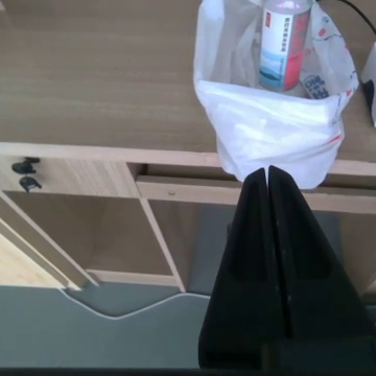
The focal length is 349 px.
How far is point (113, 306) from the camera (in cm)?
105.9
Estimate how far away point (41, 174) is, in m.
0.543
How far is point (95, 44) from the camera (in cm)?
60.0
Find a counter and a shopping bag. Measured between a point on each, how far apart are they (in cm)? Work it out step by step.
Counter: at (55, 94), depth ≈ 52.7 cm
Shopping bag: at (263, 124), depth ≈ 37.5 cm
Difference in the image plane ≈ 31.0 cm
Depth difference = 52.7 − 37.5 = 15.2 cm
Total distance = √(difference in the image plane² + depth difference²) = √(31.0² + 15.2²) = 34.5 cm
